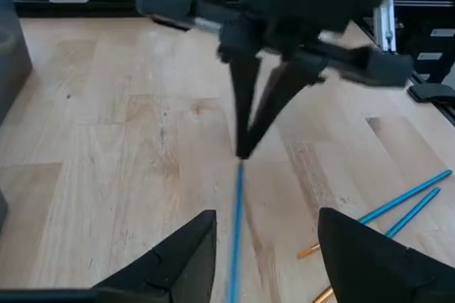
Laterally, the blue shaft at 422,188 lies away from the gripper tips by 14.2 centimetres right.
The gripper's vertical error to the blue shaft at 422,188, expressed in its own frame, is 5.2 centimetres down.
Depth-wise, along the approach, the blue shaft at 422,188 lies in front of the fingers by 14.0 centimetres.
